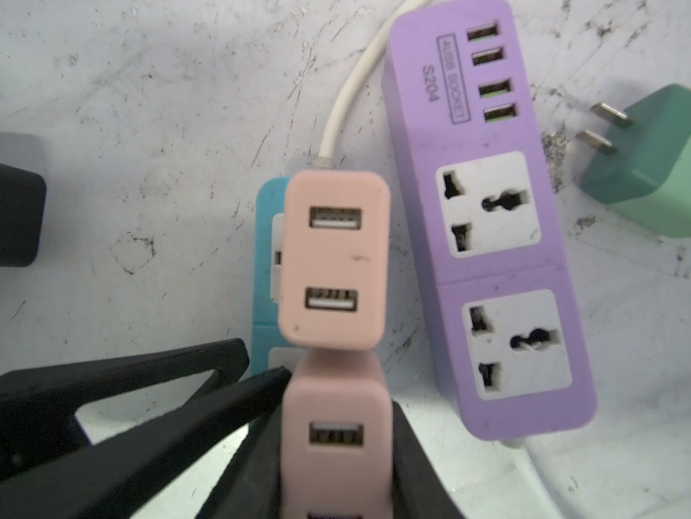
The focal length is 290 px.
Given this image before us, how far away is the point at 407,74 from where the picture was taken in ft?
0.378

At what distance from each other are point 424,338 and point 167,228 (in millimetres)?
141

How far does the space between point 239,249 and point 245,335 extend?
1.62 inches

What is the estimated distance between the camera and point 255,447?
71 mm

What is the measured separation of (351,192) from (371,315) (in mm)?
27

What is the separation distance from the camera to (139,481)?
2.54 inches

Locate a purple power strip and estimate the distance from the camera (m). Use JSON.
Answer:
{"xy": [489, 225], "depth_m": 0.112}

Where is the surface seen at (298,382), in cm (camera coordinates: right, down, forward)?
(-1.1, 2.7, 7.0)

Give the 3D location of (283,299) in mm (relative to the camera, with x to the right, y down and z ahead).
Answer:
(-15, 9, 69)

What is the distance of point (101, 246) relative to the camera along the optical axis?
0.496 feet

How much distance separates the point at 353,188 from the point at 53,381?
0.110m

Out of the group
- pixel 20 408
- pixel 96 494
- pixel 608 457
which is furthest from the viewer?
pixel 608 457

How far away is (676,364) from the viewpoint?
138mm

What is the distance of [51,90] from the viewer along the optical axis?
0.508 ft

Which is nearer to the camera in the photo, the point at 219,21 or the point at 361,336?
the point at 361,336

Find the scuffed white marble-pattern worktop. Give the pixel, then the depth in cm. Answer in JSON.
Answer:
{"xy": [104, 90], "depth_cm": 15.3}

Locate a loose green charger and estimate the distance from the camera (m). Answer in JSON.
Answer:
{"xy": [670, 165], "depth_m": 0.114}

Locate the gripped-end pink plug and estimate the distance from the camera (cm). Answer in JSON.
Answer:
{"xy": [335, 436], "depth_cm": 6.9}

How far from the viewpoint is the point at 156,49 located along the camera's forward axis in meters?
0.153

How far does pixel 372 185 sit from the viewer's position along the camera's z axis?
0.223 feet
